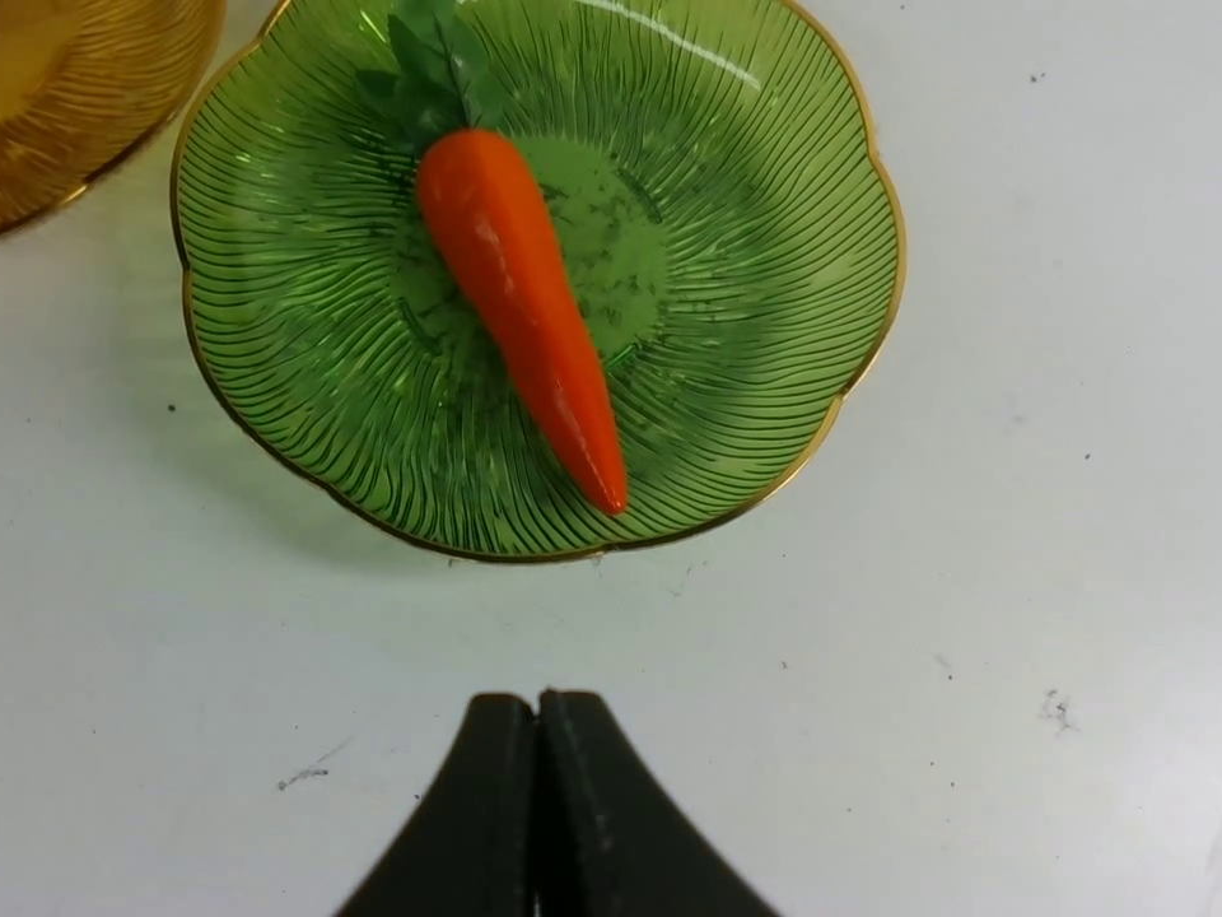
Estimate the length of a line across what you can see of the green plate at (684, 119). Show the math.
True size ≈ 23.8 cm
Edge pixels: (185, 280), (901, 280)
Apparent size = 901 - 185 = 716 px
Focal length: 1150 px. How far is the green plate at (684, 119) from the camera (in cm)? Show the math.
Distance = focal length * true size / apparent size = 1150 * 23.8 / 716 = 38.2 cm
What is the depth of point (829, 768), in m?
0.387
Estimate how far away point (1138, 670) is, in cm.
40.1
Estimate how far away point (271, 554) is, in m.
0.391
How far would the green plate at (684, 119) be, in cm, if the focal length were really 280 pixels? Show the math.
Distance = focal length * true size / apparent size = 280 * 23.8 / 716 = 9.3 cm
